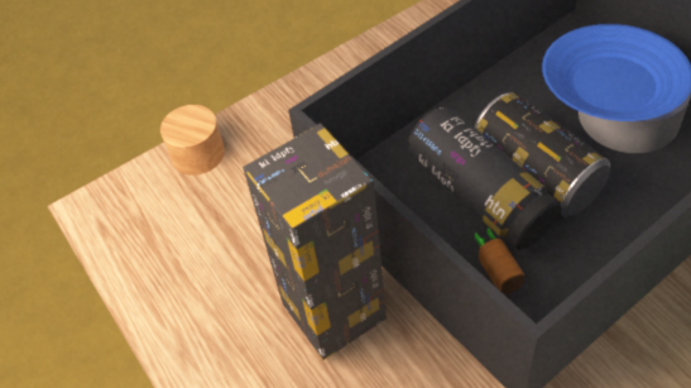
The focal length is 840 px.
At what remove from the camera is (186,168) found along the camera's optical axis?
862mm

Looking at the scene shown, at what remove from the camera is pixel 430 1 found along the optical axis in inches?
39.29

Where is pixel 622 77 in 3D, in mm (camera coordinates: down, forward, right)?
(-115, 823, 273)

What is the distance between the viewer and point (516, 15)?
88.9 cm

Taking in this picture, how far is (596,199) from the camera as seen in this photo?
31.75 inches

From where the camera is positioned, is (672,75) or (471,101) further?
(471,101)

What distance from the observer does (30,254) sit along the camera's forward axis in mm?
1967

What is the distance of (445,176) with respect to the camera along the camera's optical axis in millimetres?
780

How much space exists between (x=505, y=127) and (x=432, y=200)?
0.101 m

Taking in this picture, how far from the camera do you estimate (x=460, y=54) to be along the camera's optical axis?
34.08 inches

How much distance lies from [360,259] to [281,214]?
0.101m

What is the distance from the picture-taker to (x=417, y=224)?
66.6cm

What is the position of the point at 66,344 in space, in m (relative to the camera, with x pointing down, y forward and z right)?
(0.324, 1.819, -0.603)

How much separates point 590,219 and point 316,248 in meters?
0.317

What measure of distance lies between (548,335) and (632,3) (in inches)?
17.34
